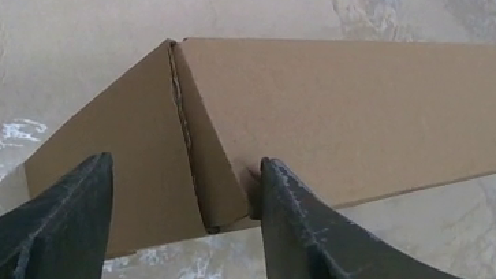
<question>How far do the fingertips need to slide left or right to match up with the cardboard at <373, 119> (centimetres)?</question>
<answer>6.6 cm to the right</answer>
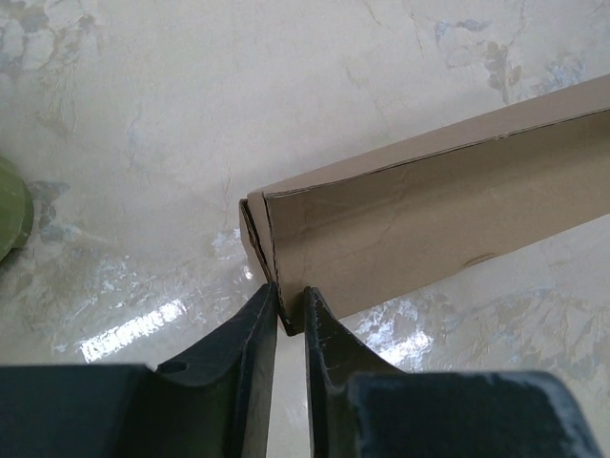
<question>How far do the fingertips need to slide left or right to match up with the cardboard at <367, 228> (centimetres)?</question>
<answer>3.2 cm to the right</answer>
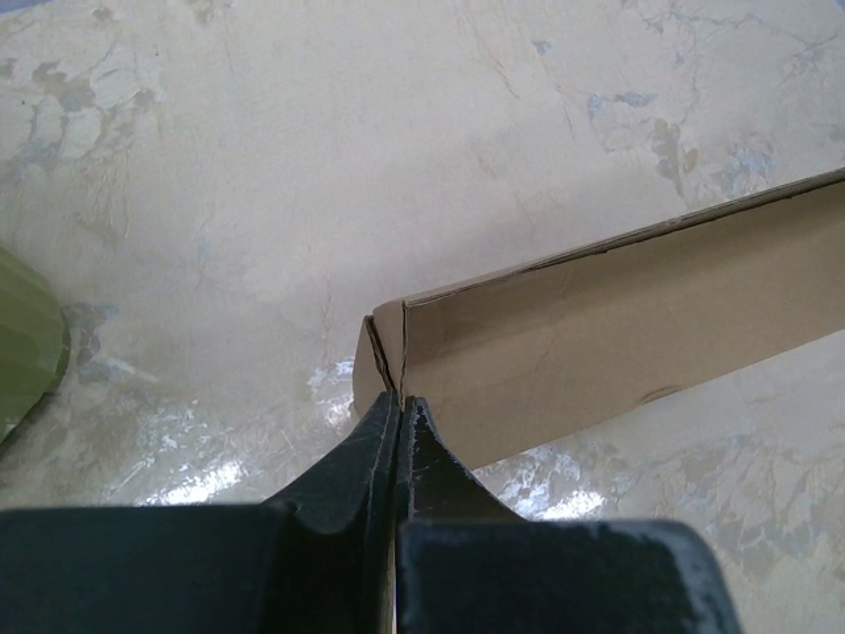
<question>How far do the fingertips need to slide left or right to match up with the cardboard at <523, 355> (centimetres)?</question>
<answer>4.2 cm to the right</answer>
